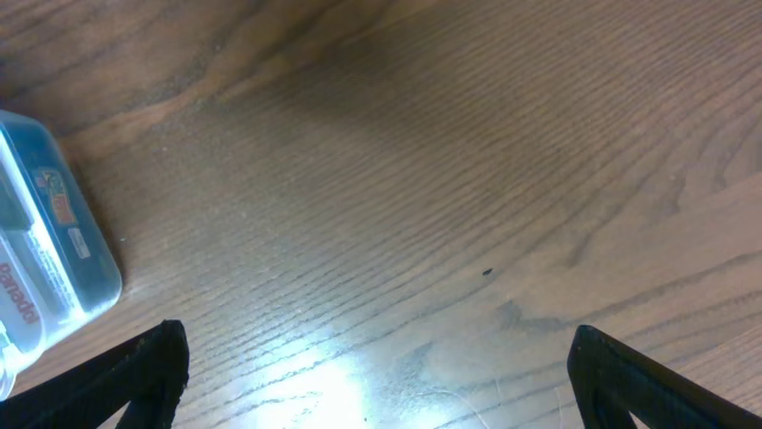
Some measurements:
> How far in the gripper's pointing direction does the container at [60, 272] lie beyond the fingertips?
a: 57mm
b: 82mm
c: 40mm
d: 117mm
b
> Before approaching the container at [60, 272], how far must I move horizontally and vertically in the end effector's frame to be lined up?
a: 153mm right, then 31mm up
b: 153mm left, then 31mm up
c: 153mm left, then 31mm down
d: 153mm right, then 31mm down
c
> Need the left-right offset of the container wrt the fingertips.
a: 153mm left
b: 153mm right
a
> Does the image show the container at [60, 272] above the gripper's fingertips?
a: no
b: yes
b
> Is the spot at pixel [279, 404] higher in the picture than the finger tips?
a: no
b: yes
a
